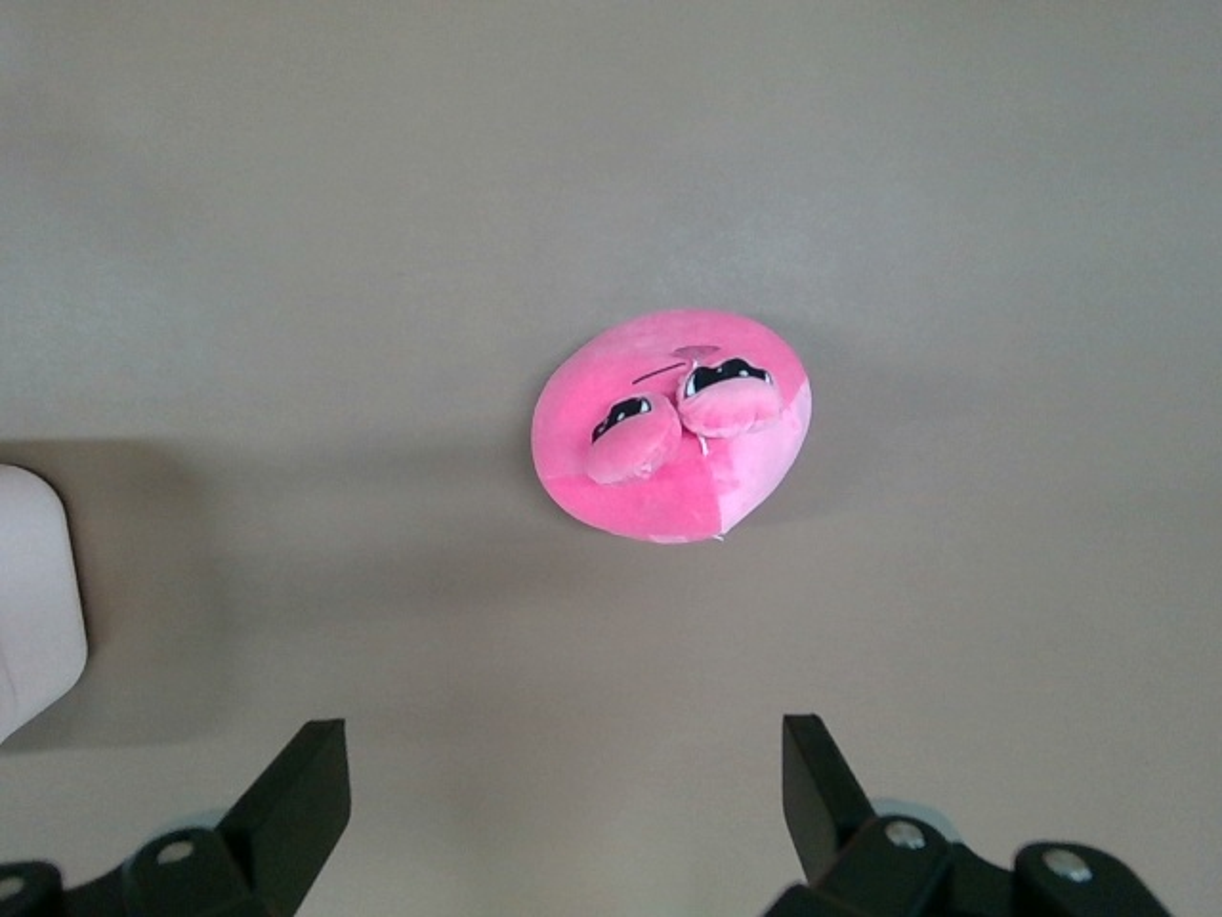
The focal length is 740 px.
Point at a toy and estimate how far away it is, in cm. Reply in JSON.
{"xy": [669, 428], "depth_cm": 39.2}
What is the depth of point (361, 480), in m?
0.57
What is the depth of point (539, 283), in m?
0.54
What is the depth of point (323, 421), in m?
0.56
